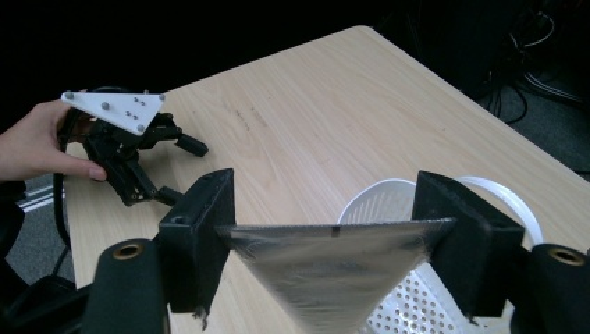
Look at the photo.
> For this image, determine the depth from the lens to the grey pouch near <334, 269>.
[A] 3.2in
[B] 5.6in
[A] 3.2in
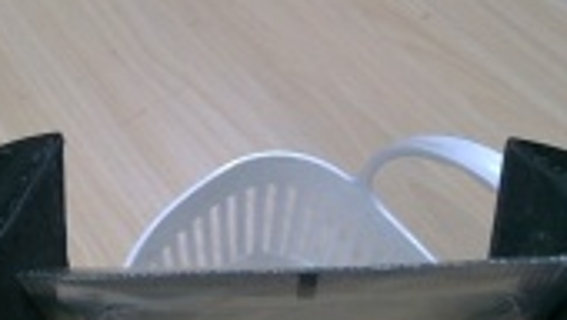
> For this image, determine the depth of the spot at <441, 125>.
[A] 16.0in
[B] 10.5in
[A] 16.0in
